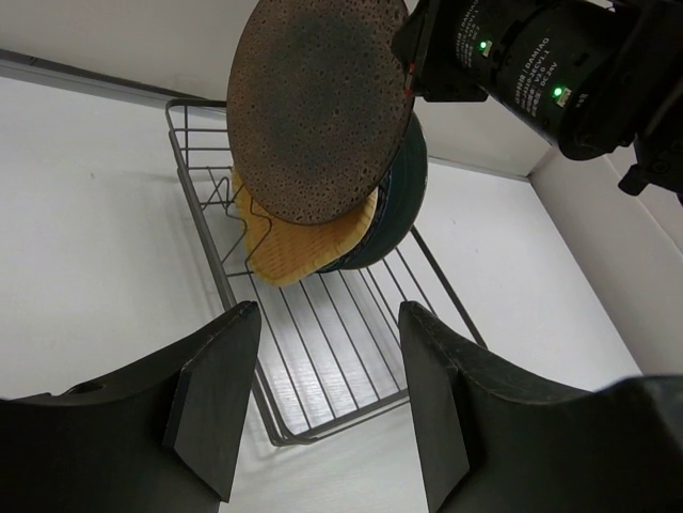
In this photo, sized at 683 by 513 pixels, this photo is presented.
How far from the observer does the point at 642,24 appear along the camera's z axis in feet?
0.50

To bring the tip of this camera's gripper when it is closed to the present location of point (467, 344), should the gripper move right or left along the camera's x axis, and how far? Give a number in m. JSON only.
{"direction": "right", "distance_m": 0.035}

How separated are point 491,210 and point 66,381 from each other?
74.6cm

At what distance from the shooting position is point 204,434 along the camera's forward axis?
0.09 m

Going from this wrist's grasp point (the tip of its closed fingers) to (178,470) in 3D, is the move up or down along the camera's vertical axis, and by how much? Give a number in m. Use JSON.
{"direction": "down", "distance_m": 0.023}

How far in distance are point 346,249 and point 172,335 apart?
0.21 meters

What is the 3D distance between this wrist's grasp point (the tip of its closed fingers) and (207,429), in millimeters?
64

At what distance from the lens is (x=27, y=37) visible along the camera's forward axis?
1.803 ft

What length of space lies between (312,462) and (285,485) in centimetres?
3.5

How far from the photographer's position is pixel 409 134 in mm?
445

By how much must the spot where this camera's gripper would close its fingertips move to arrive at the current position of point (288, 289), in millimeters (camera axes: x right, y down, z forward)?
(-64, 17, 372)

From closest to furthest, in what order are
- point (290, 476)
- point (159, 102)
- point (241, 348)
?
point (241, 348) < point (290, 476) < point (159, 102)

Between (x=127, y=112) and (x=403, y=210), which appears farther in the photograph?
(x=127, y=112)

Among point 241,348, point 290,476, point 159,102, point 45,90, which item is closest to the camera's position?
point 241,348

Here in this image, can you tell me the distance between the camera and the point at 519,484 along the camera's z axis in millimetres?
57

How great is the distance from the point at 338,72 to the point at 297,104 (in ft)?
0.18

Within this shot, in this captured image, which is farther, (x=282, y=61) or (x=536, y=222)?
(x=536, y=222)

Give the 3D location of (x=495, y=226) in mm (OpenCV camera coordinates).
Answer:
(293, -71, 808)

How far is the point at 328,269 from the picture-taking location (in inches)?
18.31

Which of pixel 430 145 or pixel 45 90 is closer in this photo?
pixel 45 90

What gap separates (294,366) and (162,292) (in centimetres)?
16.6

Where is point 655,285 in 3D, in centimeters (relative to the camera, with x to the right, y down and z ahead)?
(57.6, 4.3, 76.4)

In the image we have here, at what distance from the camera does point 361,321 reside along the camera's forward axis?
1.783 feet

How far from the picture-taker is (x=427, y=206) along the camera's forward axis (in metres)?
0.75

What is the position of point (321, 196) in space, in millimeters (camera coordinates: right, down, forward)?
(-22, -63, 397)

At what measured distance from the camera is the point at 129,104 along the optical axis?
0.60 m

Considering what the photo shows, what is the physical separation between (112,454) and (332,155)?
353mm
